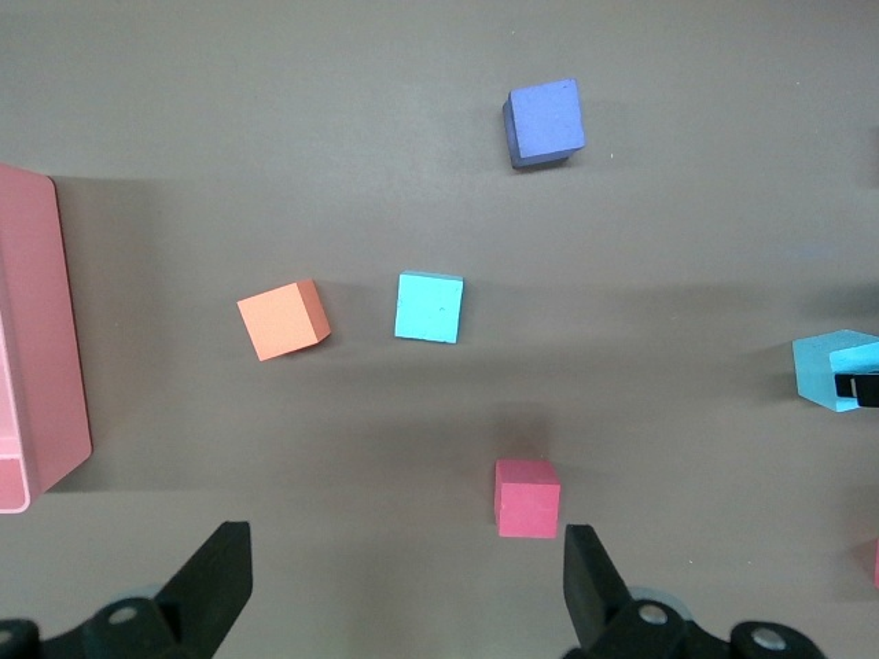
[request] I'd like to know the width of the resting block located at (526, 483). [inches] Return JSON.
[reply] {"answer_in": 2.5}
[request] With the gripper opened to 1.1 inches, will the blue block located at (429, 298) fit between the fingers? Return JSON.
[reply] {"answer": false}
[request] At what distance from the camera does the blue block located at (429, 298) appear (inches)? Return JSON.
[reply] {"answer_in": 19.5}
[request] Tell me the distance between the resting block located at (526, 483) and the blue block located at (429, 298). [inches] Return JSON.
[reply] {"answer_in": 8.2}
